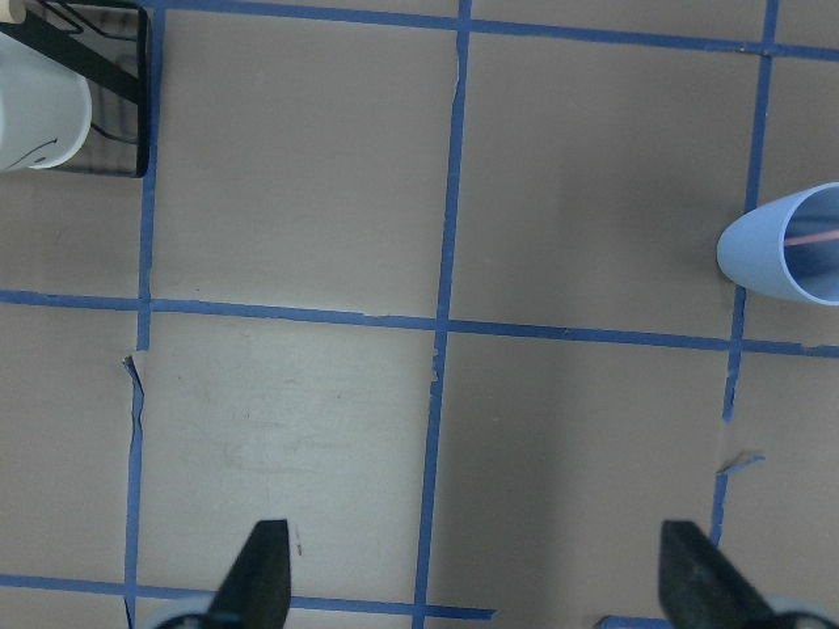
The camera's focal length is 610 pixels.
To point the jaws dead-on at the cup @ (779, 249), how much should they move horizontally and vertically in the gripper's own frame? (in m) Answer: right by 0.213; up by 0.074
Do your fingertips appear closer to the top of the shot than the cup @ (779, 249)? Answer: no
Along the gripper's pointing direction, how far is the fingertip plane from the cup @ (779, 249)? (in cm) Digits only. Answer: 23.9
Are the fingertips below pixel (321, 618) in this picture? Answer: no
